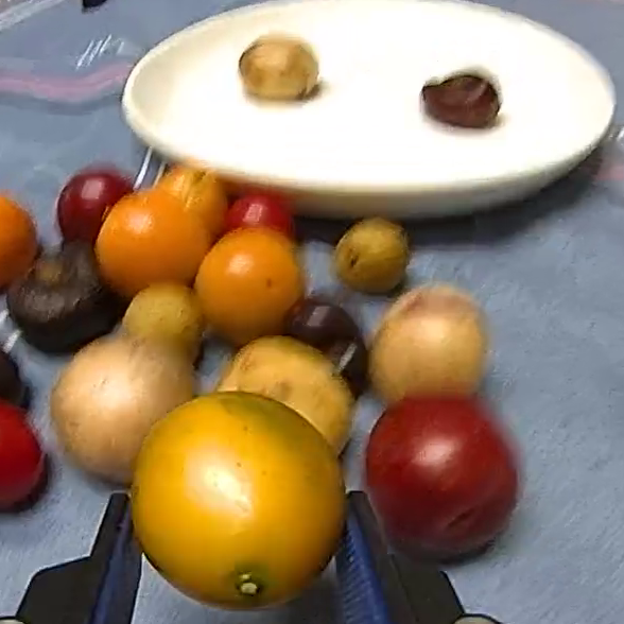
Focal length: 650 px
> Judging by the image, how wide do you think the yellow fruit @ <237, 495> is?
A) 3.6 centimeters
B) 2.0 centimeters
A
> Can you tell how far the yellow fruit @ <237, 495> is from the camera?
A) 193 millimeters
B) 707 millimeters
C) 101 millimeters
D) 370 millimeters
C
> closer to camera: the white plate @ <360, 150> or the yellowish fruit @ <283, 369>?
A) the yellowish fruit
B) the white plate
A
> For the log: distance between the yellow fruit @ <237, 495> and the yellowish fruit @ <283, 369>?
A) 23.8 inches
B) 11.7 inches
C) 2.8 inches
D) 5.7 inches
C
